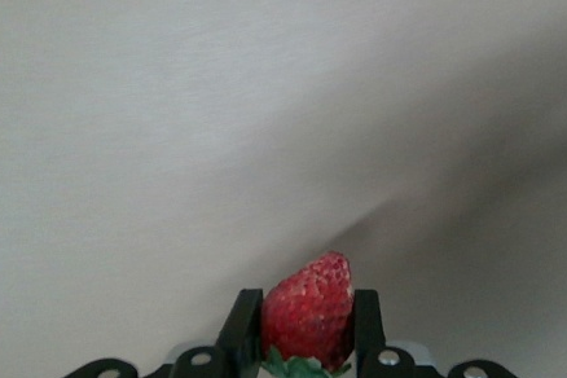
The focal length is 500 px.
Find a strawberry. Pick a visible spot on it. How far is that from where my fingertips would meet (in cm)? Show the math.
Where the fingertips would meet: at (306, 319), depth ≈ 16.4 cm
Strawberry: at (306, 311), depth ≈ 13.7 cm
Ahead = object depth - fingertip depth = 13.7 - 16.4 = -2.7 cm
Right of the fingertips ≈ 0.2 cm
Down from the fingertips ≈ -1.2 cm
Distance = sqrt(ahead^2 + right^2 + down^2) = sqrt((-2.7)^2 + 0.2^2 + (-1.2)^2) = 3.0 cm
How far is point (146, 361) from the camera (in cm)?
22.8
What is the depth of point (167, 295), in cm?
22.5
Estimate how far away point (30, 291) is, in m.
0.224
